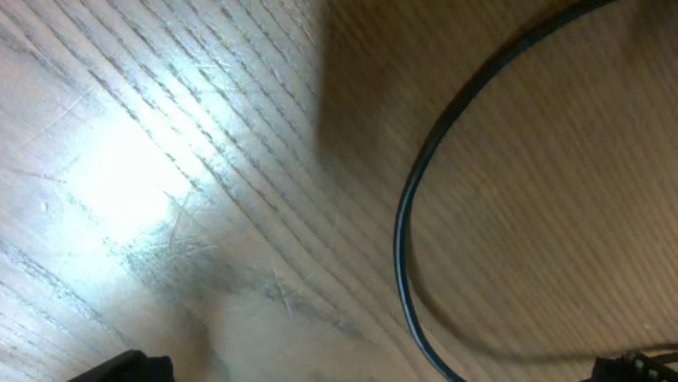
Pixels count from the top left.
i need the depth for point <29, 206>
a: 180 millimetres
b: 108 millimetres
=> a
Point <482, 145> closer than point <212, 379>?
a: Yes
b: No
=> a
How far do you reckon point <212, 379> is from point <29, 206>?
a: 103 millimetres
b: 161 millimetres
c: 66 millimetres
d: 252 millimetres
=> a
Is point <457, 284> nearer the camera than point <186, 47> is?
a: No
b: Yes
=> a
Point <600, 276> is how far from the camera?
a: 704 millimetres
b: 186 millimetres
c: 362 millimetres
d: 1368 millimetres
=> b
Compute the norm of the vector from point <186, 47> to point <457, 284>.
a: 28 millimetres
b: 62 millimetres
c: 135 millimetres
=> c
